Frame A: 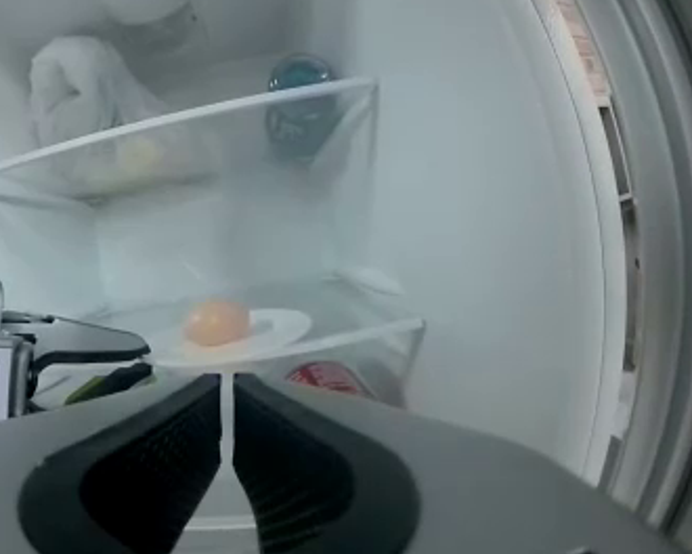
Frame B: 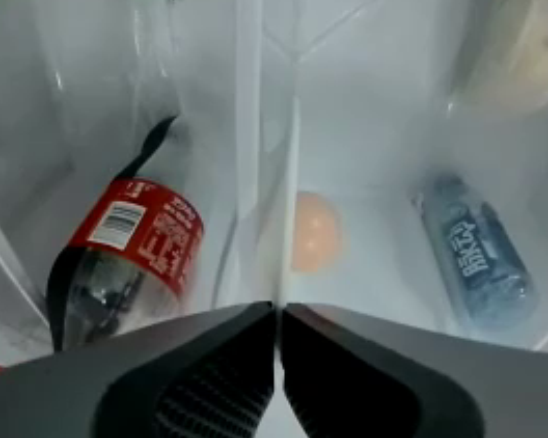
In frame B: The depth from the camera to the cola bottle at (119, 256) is 216 millimeters.
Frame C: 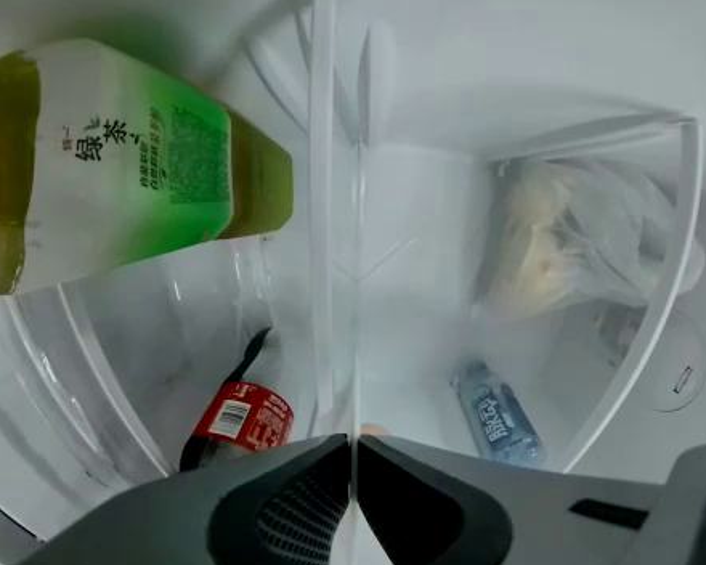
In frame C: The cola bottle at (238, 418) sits 208 millimeters from the camera.
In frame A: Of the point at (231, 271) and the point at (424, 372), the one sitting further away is the point at (231, 271).
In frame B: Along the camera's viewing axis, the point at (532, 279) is 260 millimeters out.
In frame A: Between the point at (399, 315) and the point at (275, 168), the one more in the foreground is the point at (399, 315).
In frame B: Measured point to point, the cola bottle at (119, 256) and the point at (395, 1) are 357 millimeters apart.
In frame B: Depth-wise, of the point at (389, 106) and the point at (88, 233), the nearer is the point at (88, 233).
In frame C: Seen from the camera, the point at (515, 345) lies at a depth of 394 millimeters.
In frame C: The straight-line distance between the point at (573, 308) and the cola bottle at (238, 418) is 533 millimeters.
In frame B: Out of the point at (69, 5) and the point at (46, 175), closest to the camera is the point at (69, 5).
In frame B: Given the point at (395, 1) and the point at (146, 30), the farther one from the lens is the point at (146, 30).
